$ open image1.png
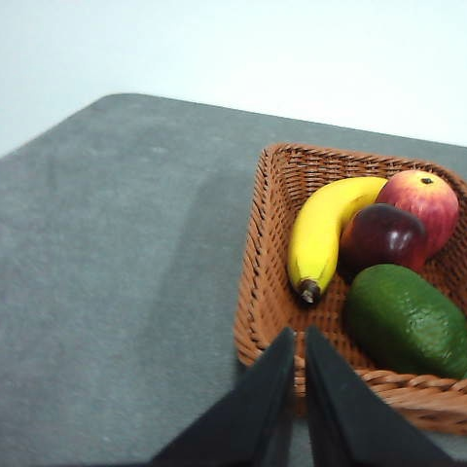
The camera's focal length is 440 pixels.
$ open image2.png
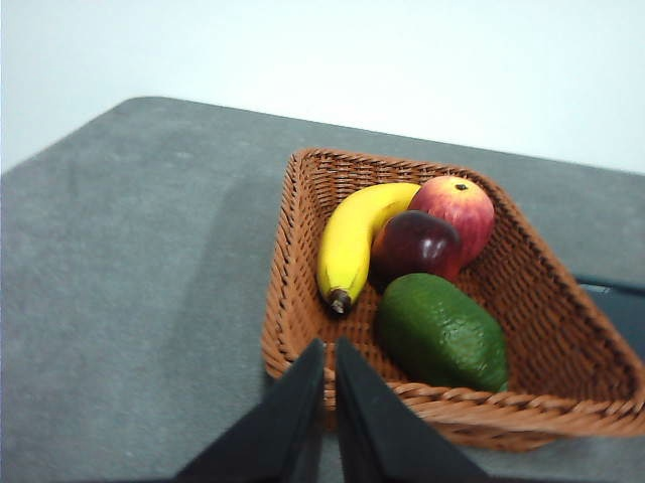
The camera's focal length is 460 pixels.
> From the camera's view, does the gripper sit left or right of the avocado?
left
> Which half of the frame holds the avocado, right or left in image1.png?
right
